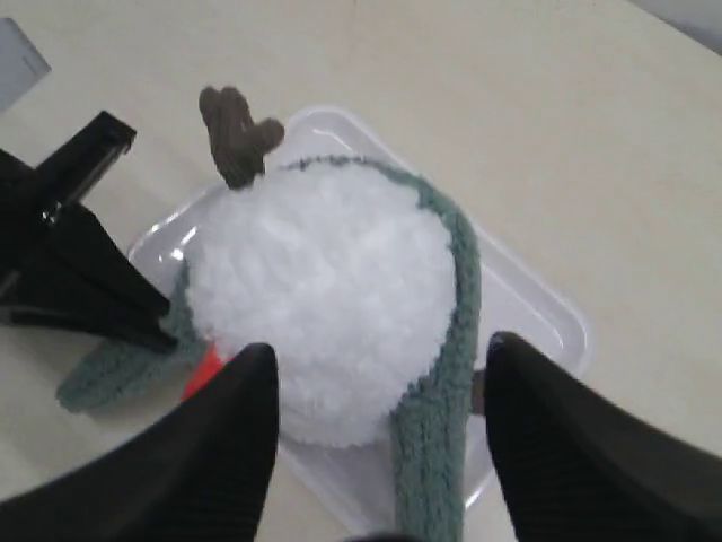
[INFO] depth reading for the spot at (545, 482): 9 centimeters
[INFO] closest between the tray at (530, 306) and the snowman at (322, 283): The snowman
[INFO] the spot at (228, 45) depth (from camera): 44 centimeters
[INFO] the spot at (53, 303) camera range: 26 centimeters
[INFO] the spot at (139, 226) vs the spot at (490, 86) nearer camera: The spot at (139, 226)
